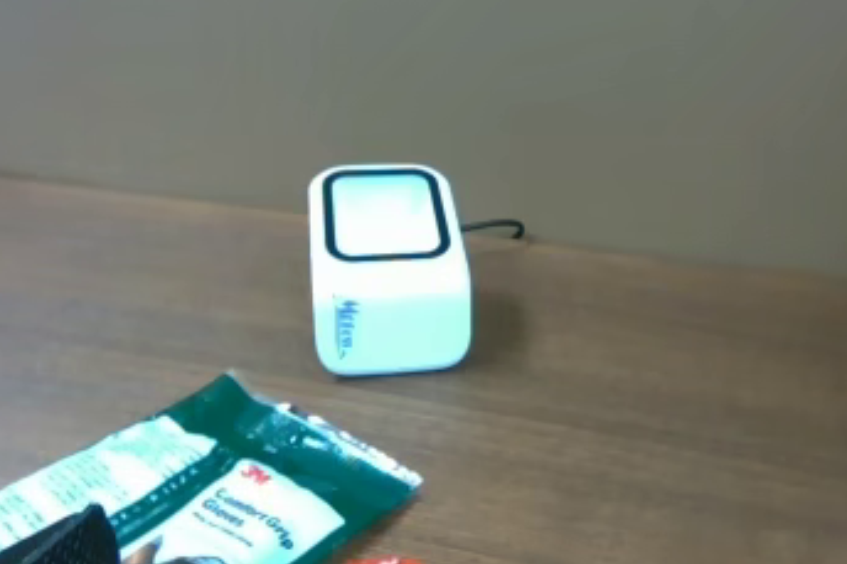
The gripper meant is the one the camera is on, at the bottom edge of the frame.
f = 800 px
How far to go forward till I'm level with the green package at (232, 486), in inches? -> 8.2in.
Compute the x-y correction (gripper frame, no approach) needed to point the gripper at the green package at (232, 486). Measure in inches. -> Move 4.8in to the left and 6.6in down.
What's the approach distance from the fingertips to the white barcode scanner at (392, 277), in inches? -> 13.0in from the fingertips.
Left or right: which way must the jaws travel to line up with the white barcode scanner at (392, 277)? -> Going by the photo, left.
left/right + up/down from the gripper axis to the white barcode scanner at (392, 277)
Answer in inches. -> You'd move 2.5in to the left and 4.8in down.
